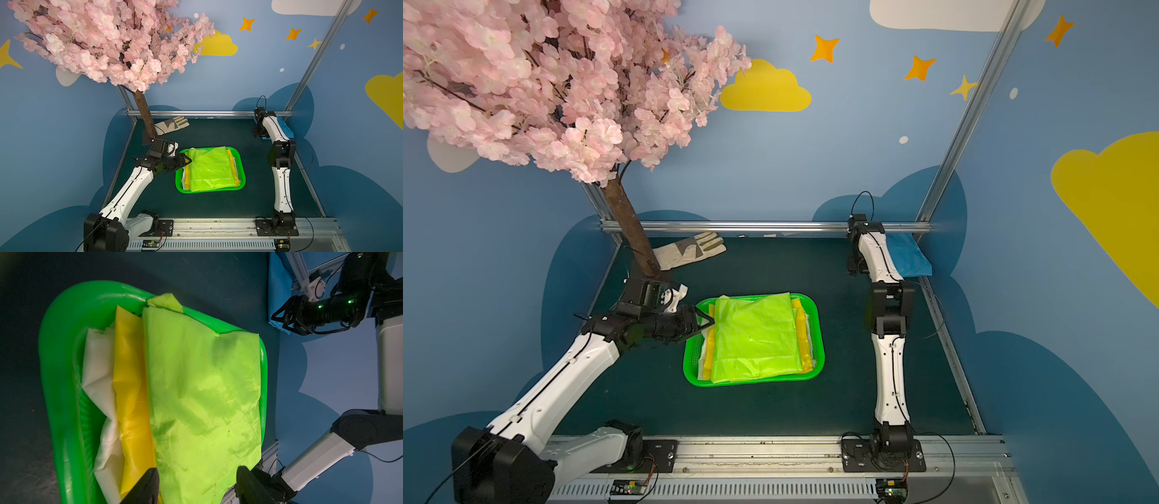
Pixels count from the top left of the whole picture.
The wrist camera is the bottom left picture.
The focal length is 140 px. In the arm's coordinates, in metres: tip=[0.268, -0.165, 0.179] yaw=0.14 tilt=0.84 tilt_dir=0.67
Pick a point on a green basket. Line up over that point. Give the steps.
Green basket: pixel (59, 361)
Spot straight below the gripper: (155, 432)
Gap right in the image ≈ -0.065 m
Gap up in the image ≈ 0.065 m
Image right, in the arm's axes = (cos(yaw), sin(yaw)) = (cos(0.14), sin(0.14)) = (0.990, 0.140)
Image up, in the arm's axes = (-sin(yaw), cos(yaw)) = (-0.140, 0.990)
Move = gap right × image right + gap up × image up = -0.065 × (0.990, 0.140) + 0.065 × (-0.140, 0.990) = (-0.073, 0.055) m
Goal = tip + move = (0.268, -0.165) + (-0.073, 0.055) = (0.195, -0.110) m
Length of the move = √((-0.073)² + 0.055²) = 0.091 m
Already lined up (within 0.02 m)? 0.091 ≥ 0.02, so no
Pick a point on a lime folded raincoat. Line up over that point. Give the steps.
Lime folded raincoat: pixel (202, 394)
Spot straight below the gripper: (155, 432)
Gap right in the image ≈ 0.060 m
Gap up in the image ≈ 0.031 m
Image right, in the arm's axes = (cos(yaw), sin(yaw)) = (cos(0.14), sin(0.14)) = (0.990, 0.140)
Image up, in the arm's axes = (-sin(yaw), cos(yaw)) = (-0.140, 0.990)
Move = gap right × image right + gap up × image up = 0.060 × (0.990, 0.140) + 0.031 × (-0.140, 0.990) = (0.055, 0.039) m
Goal = tip + move = (0.268, -0.165) + (0.055, 0.039) = (0.323, -0.126) m
Length of the move = √(0.055² + 0.039²) = 0.067 m
Already lined up (within 0.02 m)? 0.067 ≥ 0.02, so no
